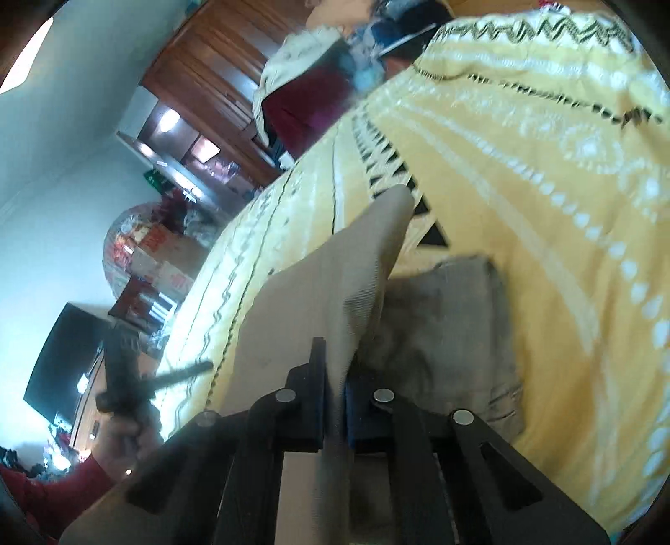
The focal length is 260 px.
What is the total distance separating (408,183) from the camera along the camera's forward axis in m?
0.358

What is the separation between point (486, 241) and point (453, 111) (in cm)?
37.9

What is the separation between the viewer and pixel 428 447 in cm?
5.5

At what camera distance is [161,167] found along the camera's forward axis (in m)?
2.235

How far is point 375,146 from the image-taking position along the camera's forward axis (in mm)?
567

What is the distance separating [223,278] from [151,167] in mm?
2873

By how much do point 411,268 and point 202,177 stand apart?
9.693 ft

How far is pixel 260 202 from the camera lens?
1.122 metres

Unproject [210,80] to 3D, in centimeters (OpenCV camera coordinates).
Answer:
(-105.7, -170.6, 152.4)

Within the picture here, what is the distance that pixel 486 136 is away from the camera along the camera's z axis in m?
0.283

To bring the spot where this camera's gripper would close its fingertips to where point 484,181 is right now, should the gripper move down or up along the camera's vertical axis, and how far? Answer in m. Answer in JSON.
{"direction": "up", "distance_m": 0.146}

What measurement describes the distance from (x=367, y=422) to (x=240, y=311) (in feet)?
1.580

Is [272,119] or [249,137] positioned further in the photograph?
[249,137]

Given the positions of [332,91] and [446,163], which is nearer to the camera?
[446,163]

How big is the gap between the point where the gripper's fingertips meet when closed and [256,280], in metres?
0.450

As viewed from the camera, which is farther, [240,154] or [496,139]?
[240,154]

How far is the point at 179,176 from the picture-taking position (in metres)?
2.302

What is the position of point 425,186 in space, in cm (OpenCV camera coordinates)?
(12.6, -12.8, 32.3)

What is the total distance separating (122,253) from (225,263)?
1.520m

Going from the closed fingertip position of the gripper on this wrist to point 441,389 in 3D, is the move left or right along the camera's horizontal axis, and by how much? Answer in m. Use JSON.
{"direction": "right", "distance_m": 0.067}

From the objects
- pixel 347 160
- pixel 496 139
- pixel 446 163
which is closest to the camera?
pixel 496 139

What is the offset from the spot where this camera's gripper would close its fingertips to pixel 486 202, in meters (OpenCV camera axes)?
(0.155, -0.115, 0.093)

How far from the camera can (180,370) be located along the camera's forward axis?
0.270m

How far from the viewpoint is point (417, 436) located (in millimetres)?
60

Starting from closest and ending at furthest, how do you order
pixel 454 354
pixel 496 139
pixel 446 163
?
1. pixel 454 354
2. pixel 496 139
3. pixel 446 163

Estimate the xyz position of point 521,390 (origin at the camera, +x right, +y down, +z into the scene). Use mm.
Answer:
(108, 64, 109)

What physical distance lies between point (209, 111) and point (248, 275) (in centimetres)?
203.7
